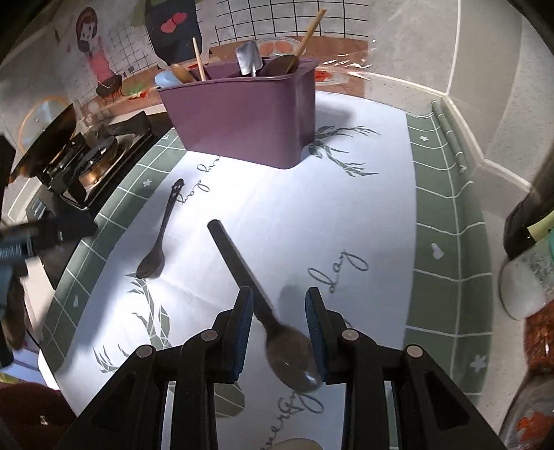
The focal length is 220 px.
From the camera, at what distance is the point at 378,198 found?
197 mm

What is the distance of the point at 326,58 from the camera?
29.3 cm

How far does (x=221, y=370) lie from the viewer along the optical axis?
6.3 centimetres

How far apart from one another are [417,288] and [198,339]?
0.157m

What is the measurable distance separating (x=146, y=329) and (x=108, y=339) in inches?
2.17

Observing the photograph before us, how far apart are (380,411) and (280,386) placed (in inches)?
3.99

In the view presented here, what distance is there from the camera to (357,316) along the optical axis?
0.455 feet

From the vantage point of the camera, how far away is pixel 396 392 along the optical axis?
52 millimetres

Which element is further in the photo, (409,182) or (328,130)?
(328,130)

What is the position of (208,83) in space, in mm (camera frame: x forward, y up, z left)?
(175, 140, 67)

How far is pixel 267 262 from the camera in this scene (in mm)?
174

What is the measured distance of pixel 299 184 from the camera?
22.0cm

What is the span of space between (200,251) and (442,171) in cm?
28.3

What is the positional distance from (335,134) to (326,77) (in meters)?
0.151

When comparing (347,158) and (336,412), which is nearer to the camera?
(336,412)

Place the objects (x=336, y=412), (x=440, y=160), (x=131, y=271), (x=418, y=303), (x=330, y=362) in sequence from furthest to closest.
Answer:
(x=440, y=160)
(x=131, y=271)
(x=418, y=303)
(x=336, y=412)
(x=330, y=362)

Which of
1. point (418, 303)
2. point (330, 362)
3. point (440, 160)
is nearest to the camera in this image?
point (330, 362)

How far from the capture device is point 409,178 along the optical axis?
20.7 cm

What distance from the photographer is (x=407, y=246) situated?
0.164 meters

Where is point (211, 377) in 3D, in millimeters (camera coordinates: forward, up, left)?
(61, -53, 23)

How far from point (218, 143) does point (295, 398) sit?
0.266 metres

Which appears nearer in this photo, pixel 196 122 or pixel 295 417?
pixel 295 417

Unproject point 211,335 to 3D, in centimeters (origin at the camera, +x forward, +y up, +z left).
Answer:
(7.5, -4.3, 2.6)
